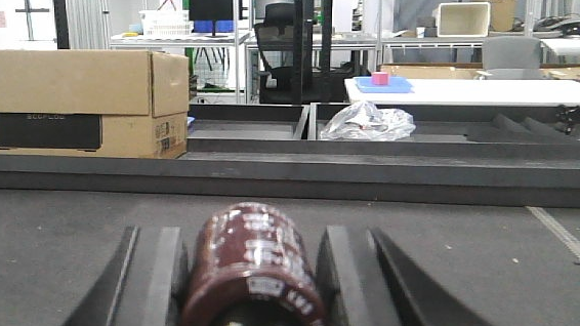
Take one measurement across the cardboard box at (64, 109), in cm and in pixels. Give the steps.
Actual size ≈ 21.0 cm
Opposite edges: (64, 50), (64, 155)
Size in pixels = 155 - 50 = 105 px
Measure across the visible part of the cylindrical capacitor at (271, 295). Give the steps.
Actual size ≈ 2.5 cm
Opposite edges: (185, 295), (319, 295)
Size in pixels = 319 - 185 = 134 px
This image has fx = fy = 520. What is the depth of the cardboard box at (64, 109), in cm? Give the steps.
Distance = focal length * actual size / size in pixels = 520 * 21.0 / 105 = 104.0 cm
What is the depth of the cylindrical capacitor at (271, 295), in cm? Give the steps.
Distance = focal length * actual size / size in pixels = 520 * 2.5 / 134 = 9.7 cm
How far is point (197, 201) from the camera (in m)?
0.988
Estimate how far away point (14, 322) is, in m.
0.642
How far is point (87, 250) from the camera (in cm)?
81.4
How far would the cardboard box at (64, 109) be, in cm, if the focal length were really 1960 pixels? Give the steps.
Distance = focal length * actual size / size in pixels = 1960 * 21.0 / 105 = 392.0 cm
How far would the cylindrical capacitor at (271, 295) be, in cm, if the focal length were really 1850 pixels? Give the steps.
Distance = focal length * actual size / size in pixels = 1850 * 2.5 / 134 = 34.5 cm
